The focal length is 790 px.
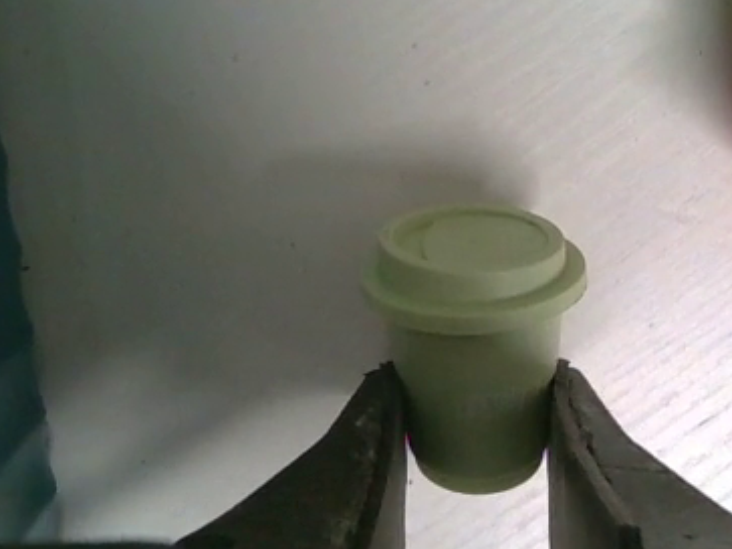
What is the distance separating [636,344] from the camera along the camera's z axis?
0.476 feet

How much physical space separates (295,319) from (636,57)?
0.077m

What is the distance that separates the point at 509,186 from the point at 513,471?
4.9 cm

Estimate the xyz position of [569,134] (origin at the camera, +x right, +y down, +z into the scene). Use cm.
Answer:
(3.6, -2.5, 13.6)

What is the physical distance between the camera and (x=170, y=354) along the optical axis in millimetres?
152

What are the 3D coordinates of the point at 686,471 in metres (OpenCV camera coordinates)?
(0.063, 0.039, 0.151)

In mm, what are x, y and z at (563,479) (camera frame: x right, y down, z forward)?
(28, 29, 110)

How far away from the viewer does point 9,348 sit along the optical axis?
0.138 meters

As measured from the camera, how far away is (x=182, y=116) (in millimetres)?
140

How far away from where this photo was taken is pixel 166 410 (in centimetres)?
15.5

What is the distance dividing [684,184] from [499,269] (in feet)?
0.152

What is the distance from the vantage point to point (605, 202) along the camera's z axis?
5.45 inches

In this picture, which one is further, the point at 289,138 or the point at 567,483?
the point at 289,138

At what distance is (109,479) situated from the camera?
0.160 meters

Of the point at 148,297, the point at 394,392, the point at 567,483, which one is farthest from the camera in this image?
the point at 148,297

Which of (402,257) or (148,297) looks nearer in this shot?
(402,257)

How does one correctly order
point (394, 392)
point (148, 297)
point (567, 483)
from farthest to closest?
point (148, 297) > point (394, 392) > point (567, 483)

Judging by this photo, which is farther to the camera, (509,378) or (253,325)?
(253,325)

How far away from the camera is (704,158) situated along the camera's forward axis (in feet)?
0.443

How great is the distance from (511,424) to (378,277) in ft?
0.105

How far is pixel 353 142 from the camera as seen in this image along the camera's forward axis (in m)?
0.139

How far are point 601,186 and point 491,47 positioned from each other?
1.23 inches
